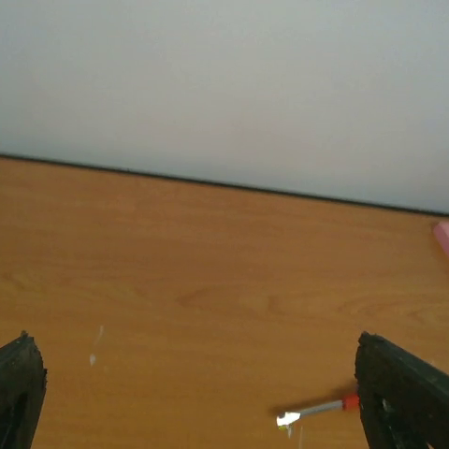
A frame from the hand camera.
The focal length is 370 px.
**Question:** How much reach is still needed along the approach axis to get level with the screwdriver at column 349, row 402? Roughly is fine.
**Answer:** Around 19 cm to go.

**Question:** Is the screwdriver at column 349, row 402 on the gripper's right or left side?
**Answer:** Hmm, right.

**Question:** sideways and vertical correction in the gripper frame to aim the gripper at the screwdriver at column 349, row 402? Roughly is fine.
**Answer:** It's 16 cm to the right and 25 cm down in the gripper's frame.

